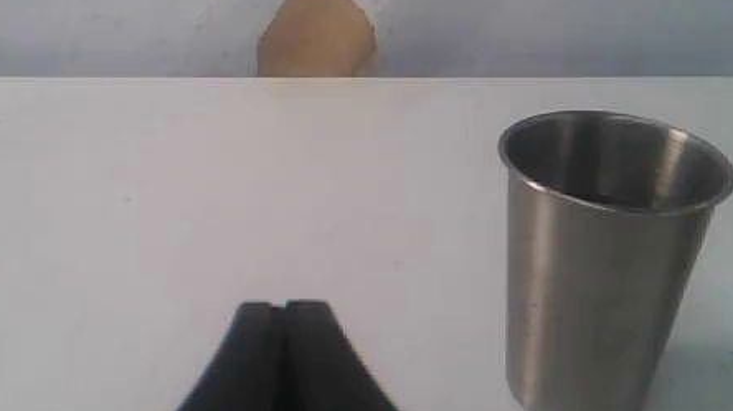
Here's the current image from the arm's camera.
Point to the tumbler, then give the depth in inches. Don't guess: give none if it isn't shown.
(608, 266), 12.2 inches
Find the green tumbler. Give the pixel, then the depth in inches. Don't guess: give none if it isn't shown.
none
